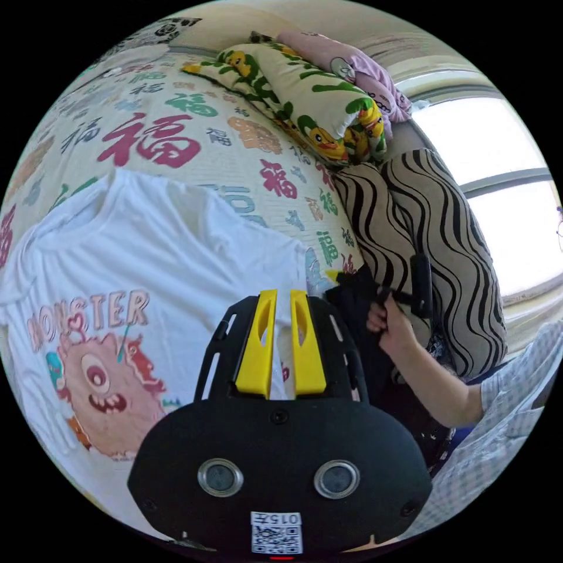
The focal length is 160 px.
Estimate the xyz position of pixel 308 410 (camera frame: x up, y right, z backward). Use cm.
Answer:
(-4.2, 0.9, -4.7)

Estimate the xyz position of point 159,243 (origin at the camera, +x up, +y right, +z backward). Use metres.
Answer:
(0.054, -0.150, -0.162)

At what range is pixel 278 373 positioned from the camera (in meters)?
0.241

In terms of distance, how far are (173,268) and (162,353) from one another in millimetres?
99

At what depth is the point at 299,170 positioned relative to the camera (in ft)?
1.369

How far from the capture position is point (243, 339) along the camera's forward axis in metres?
0.081

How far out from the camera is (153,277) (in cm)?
15.3

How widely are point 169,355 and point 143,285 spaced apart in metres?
0.084

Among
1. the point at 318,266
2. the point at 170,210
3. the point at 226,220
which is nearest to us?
the point at 170,210

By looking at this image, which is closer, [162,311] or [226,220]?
[162,311]

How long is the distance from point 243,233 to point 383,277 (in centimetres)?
51.5

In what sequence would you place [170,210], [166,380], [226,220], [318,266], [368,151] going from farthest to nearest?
1. [368,151]
2. [318,266]
3. [226,220]
4. [170,210]
5. [166,380]

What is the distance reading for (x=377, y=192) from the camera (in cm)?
48.9

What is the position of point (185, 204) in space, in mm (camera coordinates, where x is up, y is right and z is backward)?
(117, -138, -189)

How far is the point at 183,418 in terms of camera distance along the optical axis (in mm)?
41

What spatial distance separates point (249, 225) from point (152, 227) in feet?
0.493

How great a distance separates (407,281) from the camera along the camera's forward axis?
0.493m

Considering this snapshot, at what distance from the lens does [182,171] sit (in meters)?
0.189

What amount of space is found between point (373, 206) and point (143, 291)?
674mm

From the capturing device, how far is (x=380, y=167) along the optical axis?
0.492 m

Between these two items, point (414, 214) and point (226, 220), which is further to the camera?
point (414, 214)

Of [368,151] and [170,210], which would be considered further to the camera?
[368,151]

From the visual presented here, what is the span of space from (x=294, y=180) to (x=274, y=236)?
216mm
